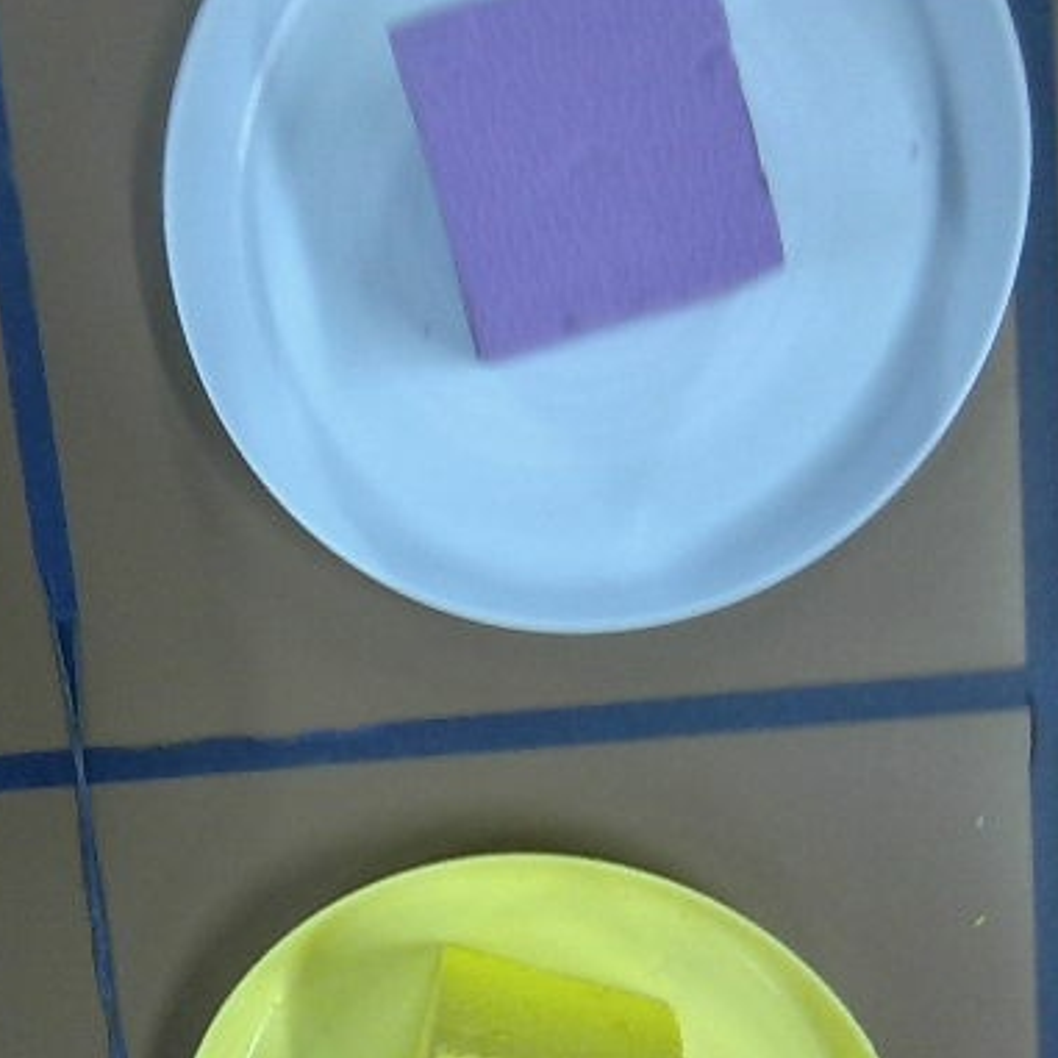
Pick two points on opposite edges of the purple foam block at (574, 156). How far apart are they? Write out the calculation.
Actual size ≈ 5.7 cm
Endpoints: (436, 195), (746, 108)
Size in pixels = sqrt((746 - 436)^2 + (195 - 108)^2) = 322 px
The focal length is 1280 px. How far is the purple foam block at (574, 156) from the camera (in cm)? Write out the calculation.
Depth = focal length * actual size / size in pixels = 1280 * 5.7 / 322 = 22.7 cm
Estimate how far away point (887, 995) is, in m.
0.323
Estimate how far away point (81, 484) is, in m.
0.329
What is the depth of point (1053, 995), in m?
0.317
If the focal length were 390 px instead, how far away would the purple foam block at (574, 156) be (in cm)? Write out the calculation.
Depth = focal length * actual size / size in pixels = 390 * 5.7 / 322 = 6.9 cm
